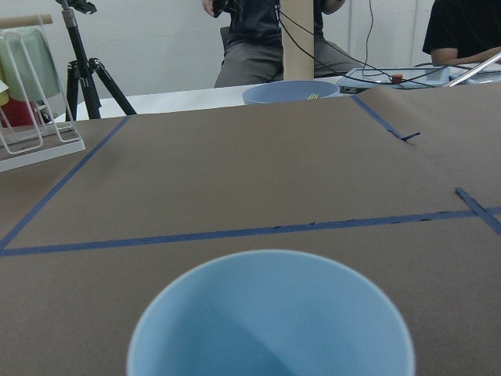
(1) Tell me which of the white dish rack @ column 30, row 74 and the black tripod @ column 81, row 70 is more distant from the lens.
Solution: The black tripod.
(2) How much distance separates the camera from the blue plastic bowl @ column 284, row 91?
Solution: 821 millimetres.
